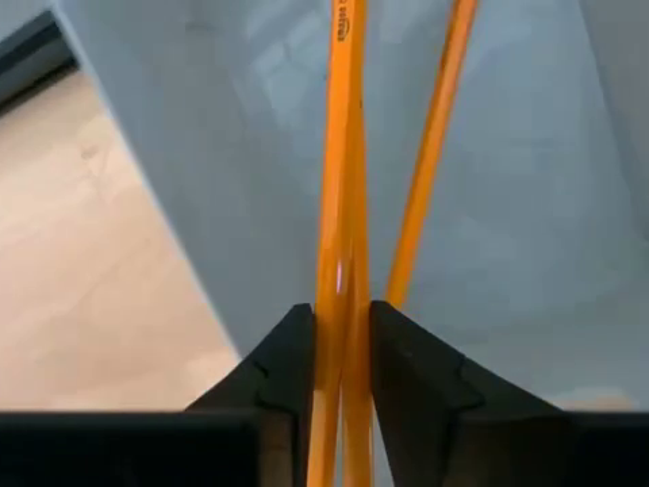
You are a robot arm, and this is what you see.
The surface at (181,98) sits 20 centimetres from the camera.
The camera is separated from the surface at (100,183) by 22 centimetres.
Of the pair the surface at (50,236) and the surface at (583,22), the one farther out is the surface at (50,236).
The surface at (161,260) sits 22 centimetres from the camera.
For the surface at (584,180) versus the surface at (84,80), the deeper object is the surface at (84,80).
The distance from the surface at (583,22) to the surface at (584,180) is 6 centimetres.
